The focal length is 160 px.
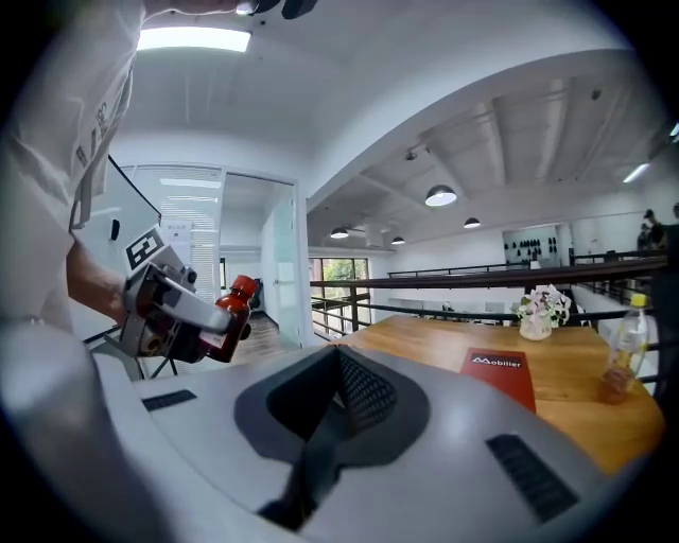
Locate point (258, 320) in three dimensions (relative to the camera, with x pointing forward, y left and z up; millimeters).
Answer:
(3925, 2237, -1409)

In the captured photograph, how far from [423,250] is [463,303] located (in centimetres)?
285.9

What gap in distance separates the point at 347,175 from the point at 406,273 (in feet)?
22.311

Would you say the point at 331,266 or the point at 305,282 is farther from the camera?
the point at 331,266

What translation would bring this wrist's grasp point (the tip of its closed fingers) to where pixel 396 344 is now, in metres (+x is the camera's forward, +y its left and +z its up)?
(0.475, -0.223, -0.246)

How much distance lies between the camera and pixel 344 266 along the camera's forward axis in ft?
24.755

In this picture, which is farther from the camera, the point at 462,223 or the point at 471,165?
the point at 462,223

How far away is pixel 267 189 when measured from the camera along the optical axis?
209.3 cm

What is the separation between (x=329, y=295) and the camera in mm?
6650

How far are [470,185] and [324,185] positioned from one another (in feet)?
17.002

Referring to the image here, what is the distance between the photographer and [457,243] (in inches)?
225.78

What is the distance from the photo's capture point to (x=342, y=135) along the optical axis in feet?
5.238

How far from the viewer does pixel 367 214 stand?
6.455 meters

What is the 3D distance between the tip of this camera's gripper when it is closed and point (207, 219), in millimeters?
2051

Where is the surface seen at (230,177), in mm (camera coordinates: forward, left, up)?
(1648, 1414, 1164)

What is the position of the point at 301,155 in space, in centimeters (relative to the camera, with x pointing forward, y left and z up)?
(215.3, 61.6, 176.2)

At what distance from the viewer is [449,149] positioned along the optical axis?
2743mm

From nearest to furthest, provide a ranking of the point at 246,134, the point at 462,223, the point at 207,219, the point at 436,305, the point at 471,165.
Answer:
the point at 207,219
the point at 246,134
the point at 471,165
the point at 462,223
the point at 436,305

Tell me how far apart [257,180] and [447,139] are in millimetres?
3745

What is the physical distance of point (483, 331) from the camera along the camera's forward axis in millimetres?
517

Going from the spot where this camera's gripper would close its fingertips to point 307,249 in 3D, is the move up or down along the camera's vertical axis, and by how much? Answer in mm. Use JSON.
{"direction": "up", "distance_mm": 307}

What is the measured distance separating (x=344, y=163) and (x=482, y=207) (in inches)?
237.01

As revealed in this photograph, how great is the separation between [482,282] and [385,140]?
1338 millimetres

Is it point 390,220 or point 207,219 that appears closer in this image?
point 207,219

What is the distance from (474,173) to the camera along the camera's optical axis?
346.4 centimetres

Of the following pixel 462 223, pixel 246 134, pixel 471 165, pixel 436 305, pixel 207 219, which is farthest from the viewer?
pixel 436 305

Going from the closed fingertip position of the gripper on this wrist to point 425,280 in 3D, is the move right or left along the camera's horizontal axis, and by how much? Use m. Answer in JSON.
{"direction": "right", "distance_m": 0.567}
